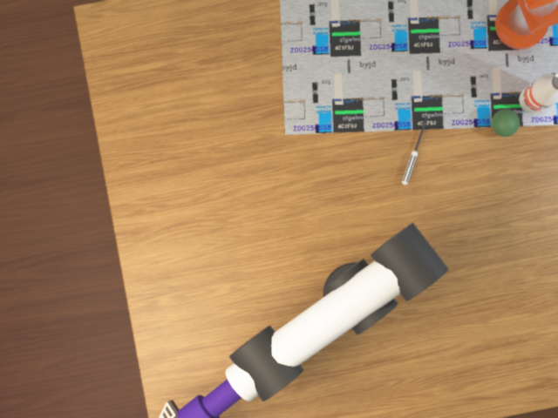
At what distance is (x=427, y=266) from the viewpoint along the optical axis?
6.279 feet

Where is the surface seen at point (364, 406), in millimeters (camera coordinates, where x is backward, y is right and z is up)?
(-2203, 175, -407)

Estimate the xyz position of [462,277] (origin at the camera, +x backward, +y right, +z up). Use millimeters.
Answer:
(-2215, 380, -142)

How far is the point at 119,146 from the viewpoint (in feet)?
7.337

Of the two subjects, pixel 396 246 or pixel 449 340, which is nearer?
pixel 396 246

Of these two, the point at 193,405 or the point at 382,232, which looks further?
the point at 382,232

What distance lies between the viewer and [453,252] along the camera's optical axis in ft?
7.277

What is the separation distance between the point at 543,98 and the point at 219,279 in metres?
0.747

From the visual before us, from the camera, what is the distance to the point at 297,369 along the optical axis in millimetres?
2007

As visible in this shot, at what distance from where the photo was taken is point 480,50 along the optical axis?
2239mm

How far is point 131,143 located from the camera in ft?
7.337

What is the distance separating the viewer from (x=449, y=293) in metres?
2.213

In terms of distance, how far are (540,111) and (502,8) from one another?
0.746ft

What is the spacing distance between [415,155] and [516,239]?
0.894 ft

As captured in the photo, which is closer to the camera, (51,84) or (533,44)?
(533,44)

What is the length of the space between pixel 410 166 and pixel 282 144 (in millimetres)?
268

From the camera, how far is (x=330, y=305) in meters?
1.966

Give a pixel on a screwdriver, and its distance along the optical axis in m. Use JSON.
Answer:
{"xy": [412, 158], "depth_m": 2.215}
